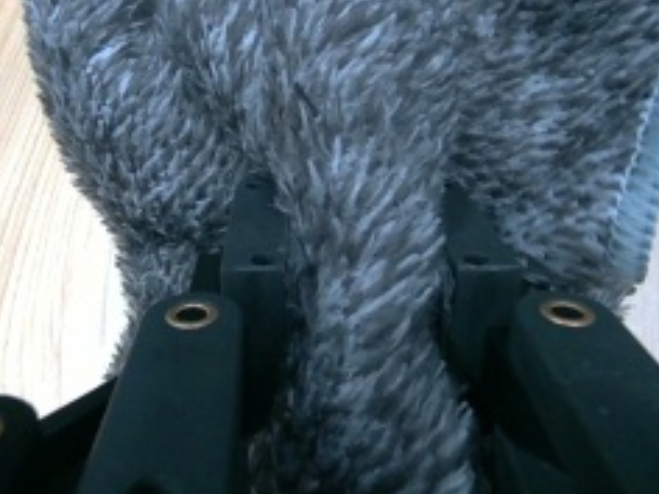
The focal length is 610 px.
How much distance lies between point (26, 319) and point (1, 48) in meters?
0.14

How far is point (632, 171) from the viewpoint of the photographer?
100mm

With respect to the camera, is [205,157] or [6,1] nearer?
[205,157]

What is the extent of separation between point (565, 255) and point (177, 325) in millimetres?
65

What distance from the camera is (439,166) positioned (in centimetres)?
9.7

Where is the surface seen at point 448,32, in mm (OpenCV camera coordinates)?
(20, -36, 101)

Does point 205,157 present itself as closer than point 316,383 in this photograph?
No

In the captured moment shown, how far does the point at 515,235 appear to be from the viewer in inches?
4.13

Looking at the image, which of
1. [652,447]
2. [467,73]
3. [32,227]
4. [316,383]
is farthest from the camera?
[32,227]

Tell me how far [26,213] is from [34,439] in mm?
188

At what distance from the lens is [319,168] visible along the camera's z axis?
9.2 cm

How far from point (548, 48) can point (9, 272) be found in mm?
196

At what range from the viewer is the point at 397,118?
0.09 meters

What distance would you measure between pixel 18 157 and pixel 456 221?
0.21 metres

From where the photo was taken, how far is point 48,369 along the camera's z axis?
199 millimetres

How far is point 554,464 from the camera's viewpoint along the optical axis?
68 mm

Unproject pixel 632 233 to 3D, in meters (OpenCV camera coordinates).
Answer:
(0.049, -0.002, 0.100)

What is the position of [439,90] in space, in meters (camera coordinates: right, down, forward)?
(0.018, -0.025, 0.099)

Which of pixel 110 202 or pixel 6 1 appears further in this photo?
pixel 6 1

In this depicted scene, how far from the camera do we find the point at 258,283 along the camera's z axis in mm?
83

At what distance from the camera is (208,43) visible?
0.10m

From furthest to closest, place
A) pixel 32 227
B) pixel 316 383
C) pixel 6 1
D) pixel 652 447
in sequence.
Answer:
1. pixel 6 1
2. pixel 32 227
3. pixel 316 383
4. pixel 652 447

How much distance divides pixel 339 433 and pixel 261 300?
0.02m
